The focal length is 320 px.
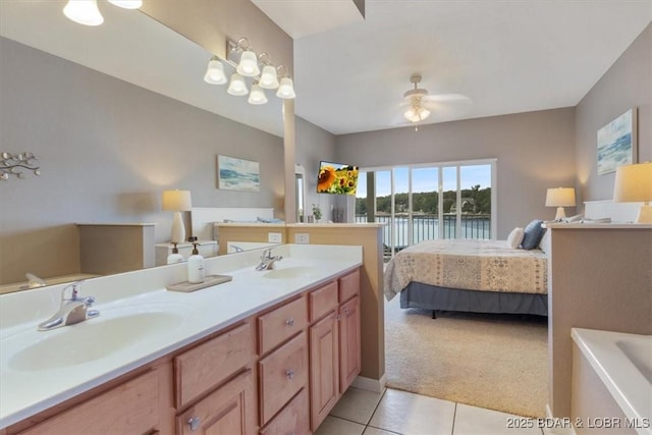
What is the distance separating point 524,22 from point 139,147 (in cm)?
317

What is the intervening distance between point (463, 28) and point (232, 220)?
2.60 metres

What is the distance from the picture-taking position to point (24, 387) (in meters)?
0.64

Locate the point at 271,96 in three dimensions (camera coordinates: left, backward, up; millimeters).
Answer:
(393, -2297, 874)

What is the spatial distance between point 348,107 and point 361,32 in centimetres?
208

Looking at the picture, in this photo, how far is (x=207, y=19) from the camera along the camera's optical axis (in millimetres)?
1822

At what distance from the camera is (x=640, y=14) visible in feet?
8.67

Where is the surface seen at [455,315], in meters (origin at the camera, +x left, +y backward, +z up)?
(-1.38, -3.40, -1.04)

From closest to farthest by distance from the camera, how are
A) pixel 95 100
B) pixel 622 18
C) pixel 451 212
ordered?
pixel 95 100 < pixel 622 18 < pixel 451 212

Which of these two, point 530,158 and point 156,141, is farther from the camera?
point 530,158

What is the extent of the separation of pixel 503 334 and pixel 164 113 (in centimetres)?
314

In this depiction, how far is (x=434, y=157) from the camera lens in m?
5.98

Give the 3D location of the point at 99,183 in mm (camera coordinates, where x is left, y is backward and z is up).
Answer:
(868, -1220, 129)

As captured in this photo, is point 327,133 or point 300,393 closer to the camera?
point 300,393

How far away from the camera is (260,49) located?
2.25 metres

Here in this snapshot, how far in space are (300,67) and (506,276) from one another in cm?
303

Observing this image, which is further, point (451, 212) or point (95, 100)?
point (451, 212)

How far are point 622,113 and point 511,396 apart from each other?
10.8ft

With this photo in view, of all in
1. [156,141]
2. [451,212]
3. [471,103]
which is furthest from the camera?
[451,212]

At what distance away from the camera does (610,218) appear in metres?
3.54

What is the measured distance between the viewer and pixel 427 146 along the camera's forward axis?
604cm

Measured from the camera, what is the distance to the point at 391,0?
2.43m

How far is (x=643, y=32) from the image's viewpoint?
288 cm
